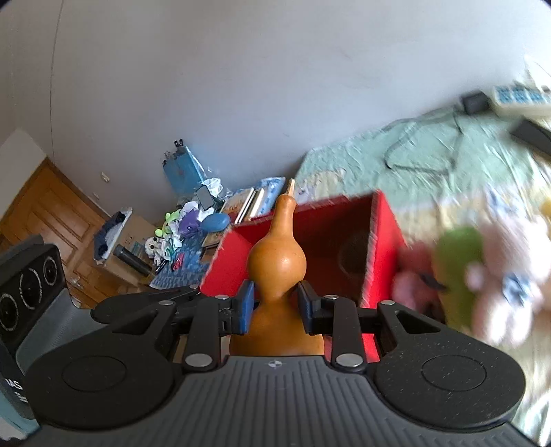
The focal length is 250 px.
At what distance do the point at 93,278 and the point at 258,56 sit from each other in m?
2.465

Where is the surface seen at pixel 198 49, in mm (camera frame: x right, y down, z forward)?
(-228, -507, 605)

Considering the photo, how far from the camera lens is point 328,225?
0.379 m

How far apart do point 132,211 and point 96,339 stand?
54.14 inches

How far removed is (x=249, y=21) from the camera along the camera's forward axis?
0.499 metres

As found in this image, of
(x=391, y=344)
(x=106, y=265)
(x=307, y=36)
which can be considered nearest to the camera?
(x=391, y=344)

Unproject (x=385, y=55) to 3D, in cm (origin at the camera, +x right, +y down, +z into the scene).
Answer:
(25.2, -38.3, 46.0)

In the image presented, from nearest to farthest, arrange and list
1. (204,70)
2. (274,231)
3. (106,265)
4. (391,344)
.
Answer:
1. (391,344)
2. (274,231)
3. (204,70)
4. (106,265)

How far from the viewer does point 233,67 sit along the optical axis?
0.630 m

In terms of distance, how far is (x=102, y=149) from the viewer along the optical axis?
4.073 feet

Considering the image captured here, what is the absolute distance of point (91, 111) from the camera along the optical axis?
39.10 inches

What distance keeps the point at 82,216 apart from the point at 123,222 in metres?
1.405

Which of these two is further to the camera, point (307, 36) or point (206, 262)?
point (206, 262)

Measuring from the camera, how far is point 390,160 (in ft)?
1.686

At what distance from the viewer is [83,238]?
2006 millimetres

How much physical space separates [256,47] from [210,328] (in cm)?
69.3

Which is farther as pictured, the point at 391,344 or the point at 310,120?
the point at 310,120

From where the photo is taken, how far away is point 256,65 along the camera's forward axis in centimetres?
60.6

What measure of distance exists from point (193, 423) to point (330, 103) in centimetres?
70.6

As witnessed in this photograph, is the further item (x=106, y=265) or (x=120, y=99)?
(x=106, y=265)

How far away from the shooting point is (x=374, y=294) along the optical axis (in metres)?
0.227

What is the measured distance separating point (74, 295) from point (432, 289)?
2.746m

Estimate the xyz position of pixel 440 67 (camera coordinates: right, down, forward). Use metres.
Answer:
(0.375, -0.352, 0.417)
